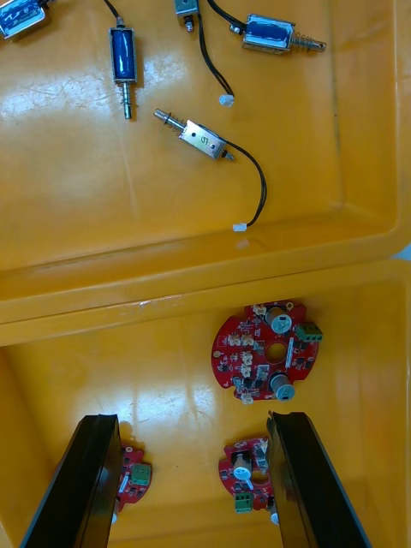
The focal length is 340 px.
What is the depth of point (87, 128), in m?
0.238
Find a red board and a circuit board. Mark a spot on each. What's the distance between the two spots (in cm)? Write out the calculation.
Red board: pixel (126, 493), depth ≈ 32.7 cm
Circuit board: pixel (243, 354), depth ≈ 27.1 cm
Gap across the image ≈ 18.6 cm
Depth gap = 32.7 - 27.1 = 5.6 cm
Straight-line distance = √(gap across the image² + depth gap²) = √(18.6² + 5.6²) = 19.4 cm
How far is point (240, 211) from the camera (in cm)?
25.3
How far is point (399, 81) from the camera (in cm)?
16.8
